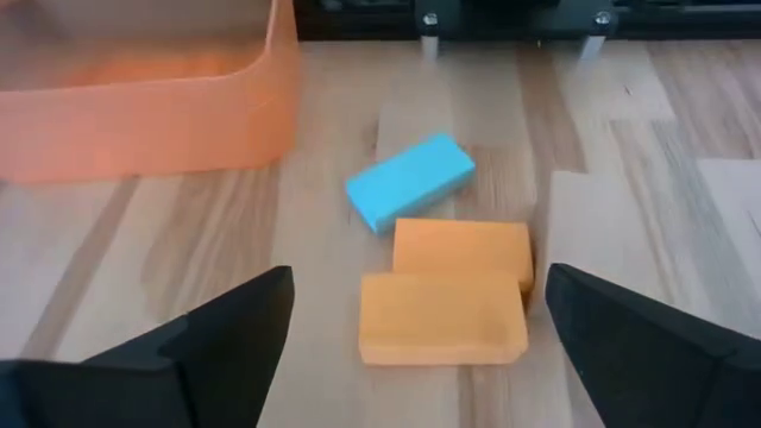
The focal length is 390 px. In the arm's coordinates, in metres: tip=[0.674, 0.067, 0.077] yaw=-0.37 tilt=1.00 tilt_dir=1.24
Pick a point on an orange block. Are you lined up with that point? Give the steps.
Orange block: at (442, 319)
Going straight down, the gripper lands at: (419, 335)
Offset right in the image: about 0.009 m
Offset up in the image: about 0.005 m
Image right, in the arm's axes = (cos(yaw), sin(yaw)) = (cos(-0.37), sin(-0.37)) = (0.932, -0.362)
Image up, in the arm's axes = (-sin(yaw), cos(yaw)) = (0.362, 0.932)
Move = offset right * image right + offset up * image up = 0.009 * (0.932, -0.362) + 0.005 * (0.362, 0.932) = (0.010, 0.001) m
Target = tip + move = (0.674, 0.067) + (0.010, 0.001) = (0.684, 0.068) m
Distance to move = sqrt(0.010^2 + 0.001^2) = 0.010 m
Lined up (within 0.02 m)? 0.010 < 0.02, so yes
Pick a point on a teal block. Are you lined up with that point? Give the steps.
Teal block: at (410, 180)
Going straight down, the gripper lands at: (419, 335)
Offset right in the image: about 0.000 m
Offset up in the image: about 0.081 m
Image right, in the arm's axes = (cos(yaw), sin(yaw)) = (cos(-0.37), sin(-0.37)) = (0.932, -0.362)
Image up, in the arm's axes = (-sin(yaw), cos(yaw)) = (0.362, 0.932)
Move = offset right * image right + offset up * image up = 0.000 * (0.932, -0.362) + 0.081 * (0.362, 0.932) = (0.029, 0.075) m
Target = tip + move = (0.674, 0.067) + (0.029, 0.075) = (0.703, 0.142) m
Distance to move = sqrt(0.029^2 + 0.075^2) = 0.080 m
Lined up (within 0.02 m)? 0.080 >= 0.02, so no
